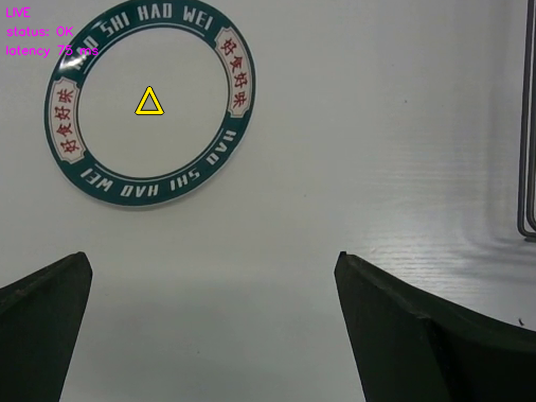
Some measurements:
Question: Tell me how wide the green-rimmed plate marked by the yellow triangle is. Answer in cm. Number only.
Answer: 18.4

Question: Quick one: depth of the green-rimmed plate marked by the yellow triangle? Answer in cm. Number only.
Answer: 34.7

